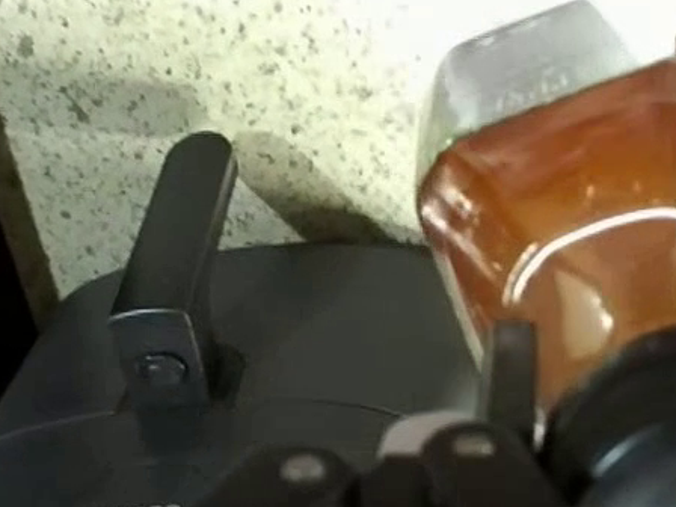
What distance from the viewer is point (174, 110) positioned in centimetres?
57.3

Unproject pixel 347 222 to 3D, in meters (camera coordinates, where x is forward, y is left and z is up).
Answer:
(0.591, -0.006, 0.016)

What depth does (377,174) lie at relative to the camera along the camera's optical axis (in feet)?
1.887

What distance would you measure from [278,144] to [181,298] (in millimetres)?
149

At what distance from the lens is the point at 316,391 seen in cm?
46.2

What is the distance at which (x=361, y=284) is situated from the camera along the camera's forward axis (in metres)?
0.541

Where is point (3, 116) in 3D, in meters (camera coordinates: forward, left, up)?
(0.586, 0.167, 0.069)

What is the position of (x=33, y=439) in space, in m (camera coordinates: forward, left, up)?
(0.475, 0.125, -0.078)

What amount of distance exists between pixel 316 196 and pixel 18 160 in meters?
0.154

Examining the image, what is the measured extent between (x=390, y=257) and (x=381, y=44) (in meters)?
0.105

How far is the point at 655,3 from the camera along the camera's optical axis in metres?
0.314

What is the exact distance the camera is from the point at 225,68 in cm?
56.0

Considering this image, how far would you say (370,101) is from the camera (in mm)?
558

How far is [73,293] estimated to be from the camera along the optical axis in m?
0.598

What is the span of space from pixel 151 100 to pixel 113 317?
16.0 centimetres

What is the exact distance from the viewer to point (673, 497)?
0.126 m

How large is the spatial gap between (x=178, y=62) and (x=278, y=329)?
147 mm

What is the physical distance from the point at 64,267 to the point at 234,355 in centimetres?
16.9
